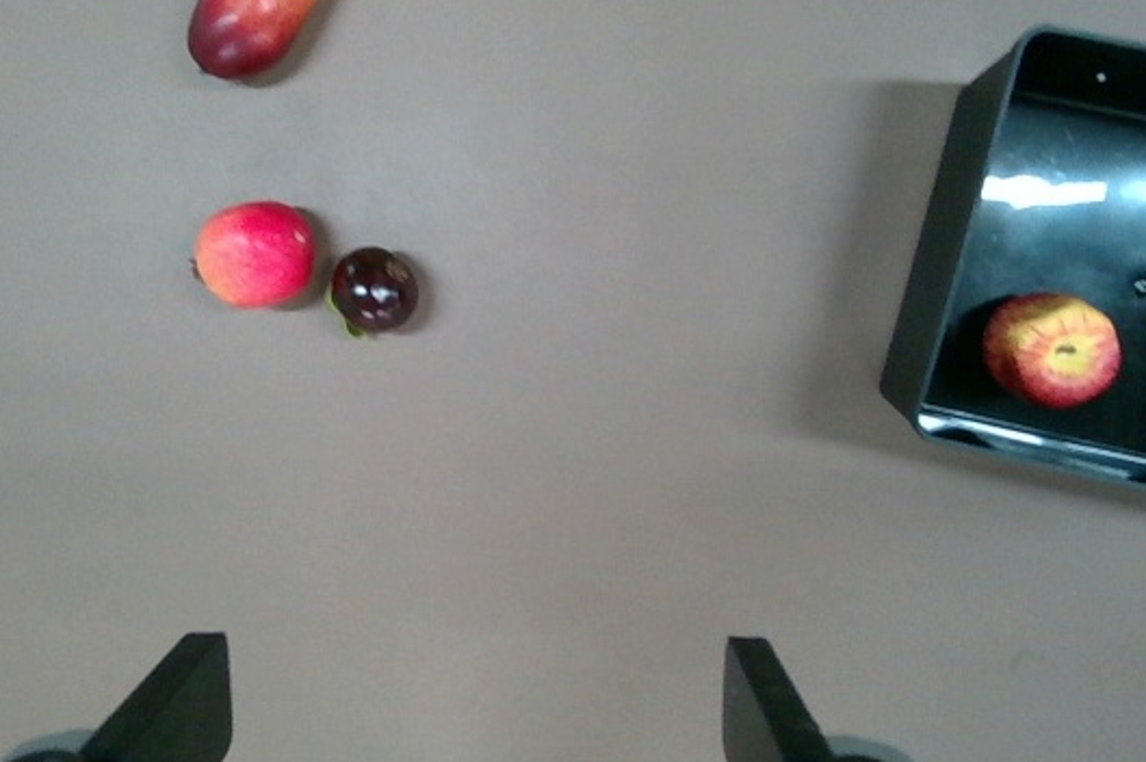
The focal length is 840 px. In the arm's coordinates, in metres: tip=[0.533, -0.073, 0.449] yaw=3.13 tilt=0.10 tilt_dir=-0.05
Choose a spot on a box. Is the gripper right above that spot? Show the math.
Box: pixel (945, 278)
Going straight down, the gripper lands at: (581, 393)
Gap right in the image: about 0.222 m
Gap up in the image: about 0.079 m
Image right, in the arm's axes = (cos(yaw), sin(yaw)) = (cos(3.13), sin(3.13)) = (-1.000, 0.012)
Image up, in the arm's axes = (-sin(yaw), cos(yaw)) = (-0.012, -1.000)
Move = gap right * image right + gap up * image up = 0.222 * (-1.000, 0.012) + 0.079 * (-0.012, -1.000) = (-0.223, -0.076) m
Goal = tip + move = (0.533, -0.073) + (-0.223, -0.076) = (0.310, -0.149) m
Distance to move = sqrt((-0.223)^2 + (-0.076)^2) = 0.236 m
Lined up (within 0.02 m)? 0.236 >= 0.02, so no
